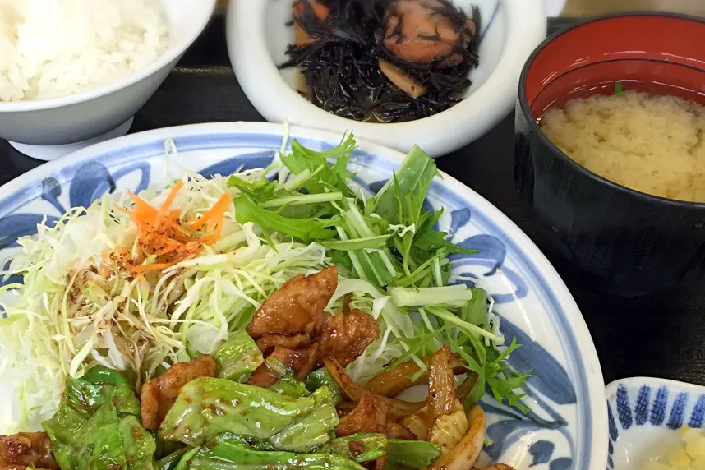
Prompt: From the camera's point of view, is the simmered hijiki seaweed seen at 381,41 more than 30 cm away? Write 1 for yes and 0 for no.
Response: 1

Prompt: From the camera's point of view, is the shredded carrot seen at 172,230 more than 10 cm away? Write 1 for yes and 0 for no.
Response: 1

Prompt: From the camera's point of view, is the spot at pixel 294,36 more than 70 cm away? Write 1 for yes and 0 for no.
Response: 0

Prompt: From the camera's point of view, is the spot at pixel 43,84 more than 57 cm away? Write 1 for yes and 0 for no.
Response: 0

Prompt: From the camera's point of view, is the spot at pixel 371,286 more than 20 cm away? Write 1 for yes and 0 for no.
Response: 1

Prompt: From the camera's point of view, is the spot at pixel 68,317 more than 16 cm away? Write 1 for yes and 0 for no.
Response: 1

